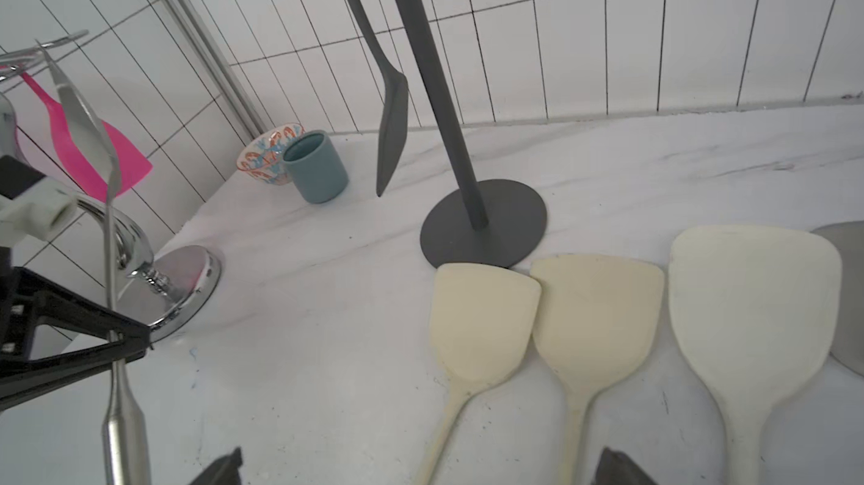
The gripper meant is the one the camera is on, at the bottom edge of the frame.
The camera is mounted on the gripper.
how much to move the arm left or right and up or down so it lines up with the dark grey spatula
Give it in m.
left by 0.025, then up by 0.007

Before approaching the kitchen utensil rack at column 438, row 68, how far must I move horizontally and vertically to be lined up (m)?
right by 0.014, then up by 0.058

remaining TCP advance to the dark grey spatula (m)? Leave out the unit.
0.309

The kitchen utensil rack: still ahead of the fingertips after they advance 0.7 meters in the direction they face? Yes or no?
no

